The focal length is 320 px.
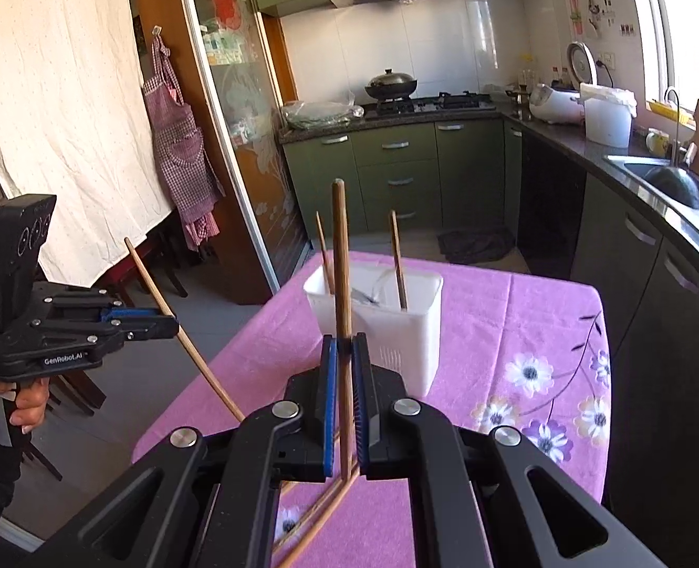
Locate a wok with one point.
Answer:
(392, 85)

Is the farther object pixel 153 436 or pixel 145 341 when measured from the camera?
pixel 145 341

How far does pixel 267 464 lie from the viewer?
6.2cm

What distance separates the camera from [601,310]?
1.371 ft

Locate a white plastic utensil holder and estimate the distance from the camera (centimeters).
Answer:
(394, 337), 32.8 centimeters

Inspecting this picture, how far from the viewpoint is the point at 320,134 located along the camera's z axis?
5.498 ft

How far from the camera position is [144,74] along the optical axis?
39.49 inches

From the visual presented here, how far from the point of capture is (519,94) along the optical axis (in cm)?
150.9

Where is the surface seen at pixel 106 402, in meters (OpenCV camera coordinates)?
(-1.331, 0.681, 1.333)

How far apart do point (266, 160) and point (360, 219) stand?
69.6 centimetres

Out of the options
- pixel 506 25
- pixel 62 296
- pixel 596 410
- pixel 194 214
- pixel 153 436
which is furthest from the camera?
pixel 506 25

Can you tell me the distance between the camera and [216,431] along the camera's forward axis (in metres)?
0.393

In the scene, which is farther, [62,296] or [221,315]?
[221,315]

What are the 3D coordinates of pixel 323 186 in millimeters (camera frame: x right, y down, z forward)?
(-156, -584, 1877)

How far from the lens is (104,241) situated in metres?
0.907

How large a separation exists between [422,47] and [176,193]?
5.864 ft

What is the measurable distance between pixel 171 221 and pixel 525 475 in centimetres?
257.4

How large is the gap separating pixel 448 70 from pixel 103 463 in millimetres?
3049

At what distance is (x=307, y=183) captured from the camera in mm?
1872
